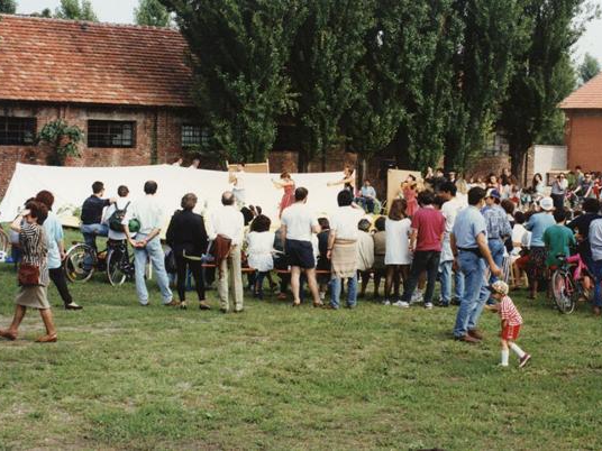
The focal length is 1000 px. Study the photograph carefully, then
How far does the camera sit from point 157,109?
3449cm

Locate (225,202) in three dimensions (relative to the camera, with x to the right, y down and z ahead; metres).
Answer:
(-1.09, -0.33, 14.39)

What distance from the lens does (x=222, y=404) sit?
950 cm

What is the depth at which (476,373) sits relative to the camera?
11048 millimetres

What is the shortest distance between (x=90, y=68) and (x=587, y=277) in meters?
22.8

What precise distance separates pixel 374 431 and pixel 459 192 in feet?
65.1

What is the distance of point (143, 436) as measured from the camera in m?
8.44

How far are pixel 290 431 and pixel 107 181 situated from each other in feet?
58.4

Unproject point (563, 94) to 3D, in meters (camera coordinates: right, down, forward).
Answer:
(10.06, -5.02, 38.44)

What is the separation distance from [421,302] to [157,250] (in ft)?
14.1

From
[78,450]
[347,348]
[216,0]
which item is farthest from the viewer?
[216,0]

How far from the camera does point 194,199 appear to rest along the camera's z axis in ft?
47.3

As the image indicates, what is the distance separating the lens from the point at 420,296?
16134 mm

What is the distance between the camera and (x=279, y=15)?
31.1 m

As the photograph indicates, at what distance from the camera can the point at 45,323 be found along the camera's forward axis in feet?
39.1

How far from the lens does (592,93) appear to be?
2140 inches

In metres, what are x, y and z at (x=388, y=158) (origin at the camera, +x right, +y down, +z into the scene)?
(3.33, -2.55, 38.30)

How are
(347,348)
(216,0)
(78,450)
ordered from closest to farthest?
(78,450) < (347,348) < (216,0)

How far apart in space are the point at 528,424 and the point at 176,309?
687 centimetres

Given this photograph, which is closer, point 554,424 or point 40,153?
point 554,424

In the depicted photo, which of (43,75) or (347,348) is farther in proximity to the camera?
(43,75)

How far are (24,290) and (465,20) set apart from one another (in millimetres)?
27228
